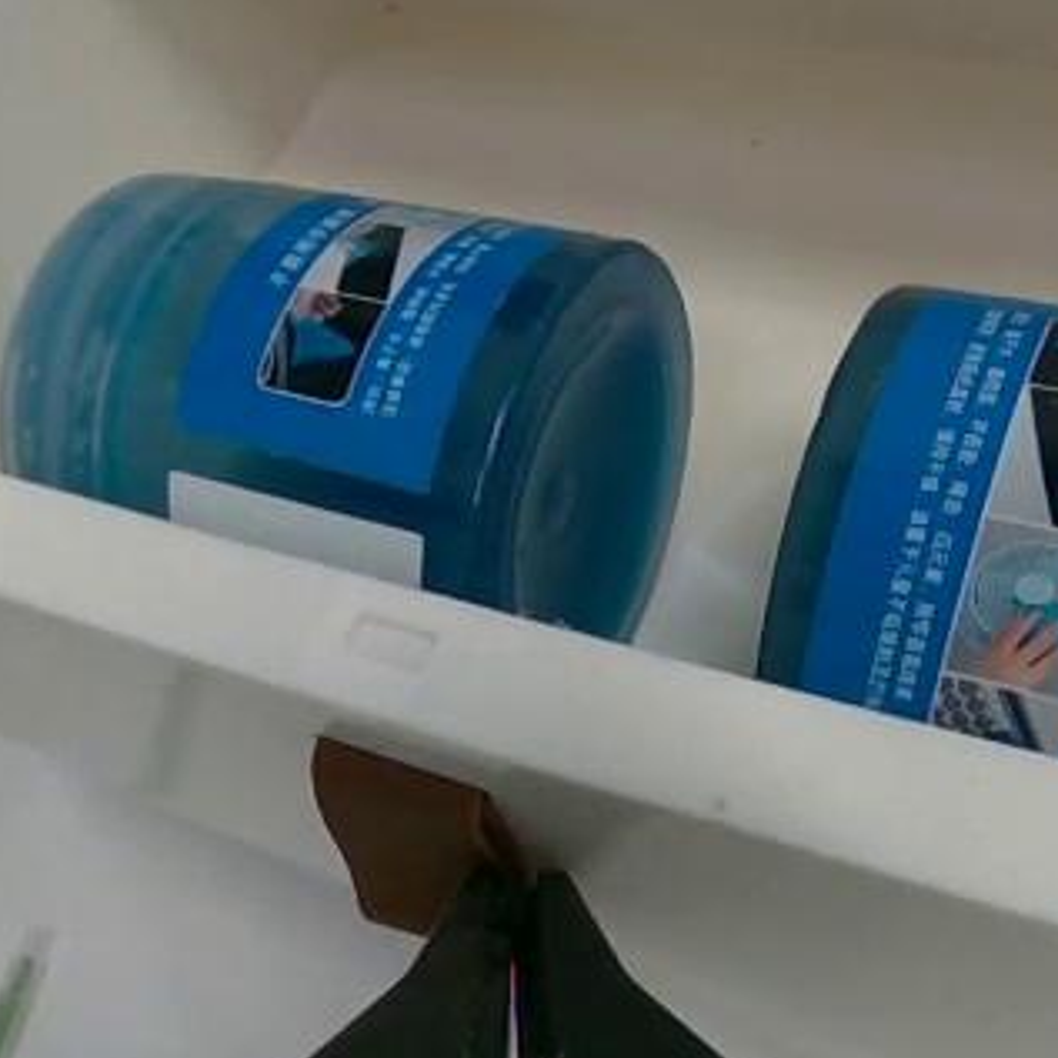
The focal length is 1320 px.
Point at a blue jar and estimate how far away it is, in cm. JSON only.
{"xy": [425, 398], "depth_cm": 13.1}
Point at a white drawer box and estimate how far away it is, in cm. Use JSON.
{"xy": [936, 916], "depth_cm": 10.4}
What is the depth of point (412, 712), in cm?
11.6
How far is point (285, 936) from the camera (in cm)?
35.8
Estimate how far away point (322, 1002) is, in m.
0.347
